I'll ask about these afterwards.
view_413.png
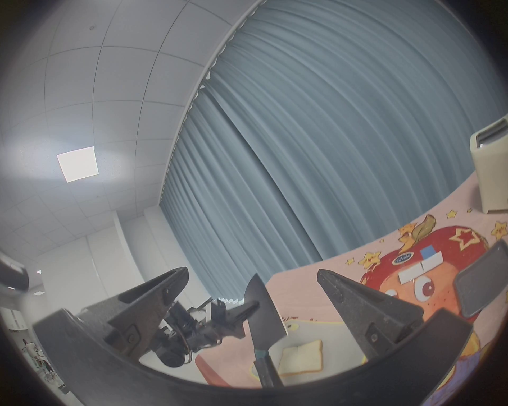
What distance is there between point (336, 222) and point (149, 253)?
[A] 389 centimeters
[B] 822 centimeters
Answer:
A
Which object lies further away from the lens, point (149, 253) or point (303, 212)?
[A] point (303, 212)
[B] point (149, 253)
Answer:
B
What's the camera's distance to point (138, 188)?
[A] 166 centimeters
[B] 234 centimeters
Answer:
B
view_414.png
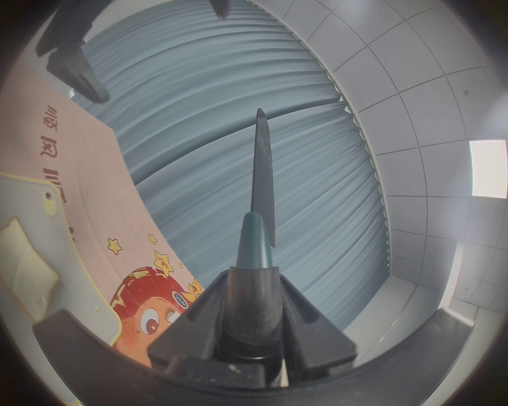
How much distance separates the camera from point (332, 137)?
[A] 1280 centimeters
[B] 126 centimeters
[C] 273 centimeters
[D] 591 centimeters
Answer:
B
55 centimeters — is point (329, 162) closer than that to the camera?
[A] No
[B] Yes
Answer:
A
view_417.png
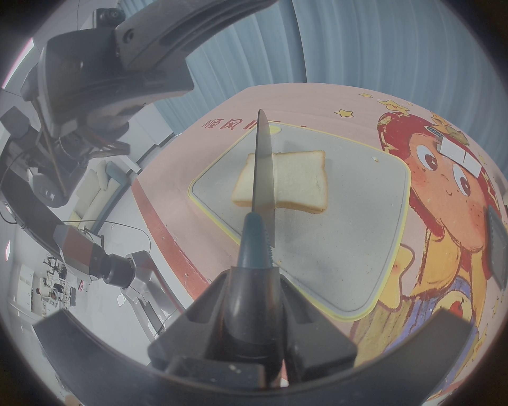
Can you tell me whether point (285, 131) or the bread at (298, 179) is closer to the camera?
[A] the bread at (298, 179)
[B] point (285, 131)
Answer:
A
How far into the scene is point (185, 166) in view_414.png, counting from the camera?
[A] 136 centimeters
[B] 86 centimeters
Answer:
B
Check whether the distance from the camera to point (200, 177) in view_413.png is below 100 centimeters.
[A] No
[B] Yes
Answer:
A
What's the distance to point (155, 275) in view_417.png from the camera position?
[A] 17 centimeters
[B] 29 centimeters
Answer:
B
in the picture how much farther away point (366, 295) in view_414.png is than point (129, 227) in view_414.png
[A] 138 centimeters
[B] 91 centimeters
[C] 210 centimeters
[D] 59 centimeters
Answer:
A
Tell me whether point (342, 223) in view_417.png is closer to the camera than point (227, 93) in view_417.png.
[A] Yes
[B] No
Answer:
A
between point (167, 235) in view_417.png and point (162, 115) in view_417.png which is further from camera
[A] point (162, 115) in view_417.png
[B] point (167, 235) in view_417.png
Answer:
A
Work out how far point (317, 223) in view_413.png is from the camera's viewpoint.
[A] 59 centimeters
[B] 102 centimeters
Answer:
B
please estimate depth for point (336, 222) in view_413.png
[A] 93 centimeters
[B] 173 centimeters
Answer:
A
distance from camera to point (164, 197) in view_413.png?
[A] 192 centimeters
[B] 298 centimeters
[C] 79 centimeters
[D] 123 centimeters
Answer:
B
